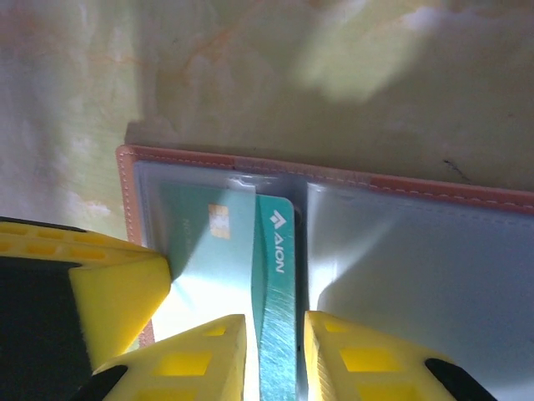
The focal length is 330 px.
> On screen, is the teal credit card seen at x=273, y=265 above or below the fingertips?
Above
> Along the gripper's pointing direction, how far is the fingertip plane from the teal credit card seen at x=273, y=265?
0.5 in
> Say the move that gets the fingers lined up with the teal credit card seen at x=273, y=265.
Left: 0.0 in, up: 0.5 in
